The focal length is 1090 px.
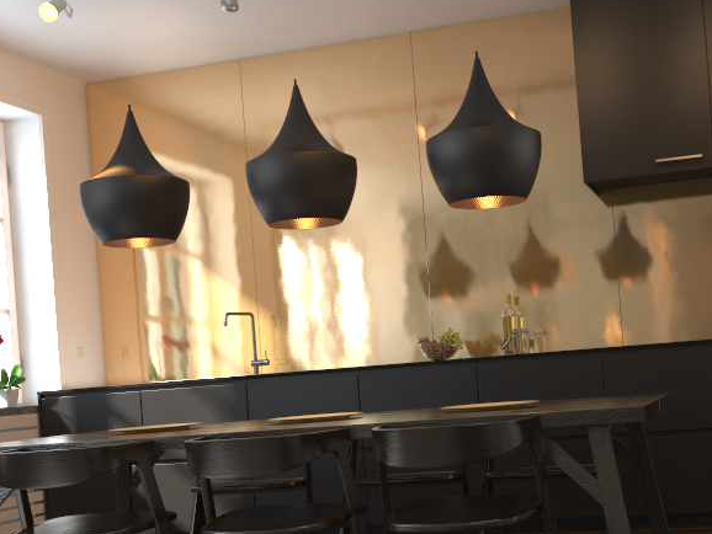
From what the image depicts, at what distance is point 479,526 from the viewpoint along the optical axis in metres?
3.00

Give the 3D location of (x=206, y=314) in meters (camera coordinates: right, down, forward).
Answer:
(-0.90, 0.29, 6.70)

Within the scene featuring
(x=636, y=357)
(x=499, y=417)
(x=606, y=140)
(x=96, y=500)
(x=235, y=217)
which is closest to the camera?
(x=499, y=417)

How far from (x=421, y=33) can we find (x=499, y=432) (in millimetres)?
3803

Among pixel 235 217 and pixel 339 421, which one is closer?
pixel 339 421

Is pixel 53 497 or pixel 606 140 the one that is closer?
pixel 606 140

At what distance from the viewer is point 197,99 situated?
22.4 ft

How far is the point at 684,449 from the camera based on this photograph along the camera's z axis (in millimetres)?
4976

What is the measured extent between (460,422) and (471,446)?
0.29 metres

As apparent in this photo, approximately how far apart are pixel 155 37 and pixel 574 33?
2.32 metres

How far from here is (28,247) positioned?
6.60 meters

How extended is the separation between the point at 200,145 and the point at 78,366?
59.5 inches

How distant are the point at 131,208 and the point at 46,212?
8.46ft

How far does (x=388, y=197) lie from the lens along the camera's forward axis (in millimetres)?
6340

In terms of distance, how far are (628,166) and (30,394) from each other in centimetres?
366

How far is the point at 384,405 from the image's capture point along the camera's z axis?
5.52 m

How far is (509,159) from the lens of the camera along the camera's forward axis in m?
3.71

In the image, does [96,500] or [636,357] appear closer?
[636,357]

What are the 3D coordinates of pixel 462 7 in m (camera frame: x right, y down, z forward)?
(0.58, -1.40, 6.01)

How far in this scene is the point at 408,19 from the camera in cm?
615

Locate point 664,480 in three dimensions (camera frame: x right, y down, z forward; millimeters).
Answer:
(1460, 1010, 4999)

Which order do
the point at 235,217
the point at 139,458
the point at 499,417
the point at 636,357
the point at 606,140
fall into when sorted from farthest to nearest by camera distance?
the point at 235,217
the point at 606,140
the point at 636,357
the point at 139,458
the point at 499,417

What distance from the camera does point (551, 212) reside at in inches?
236
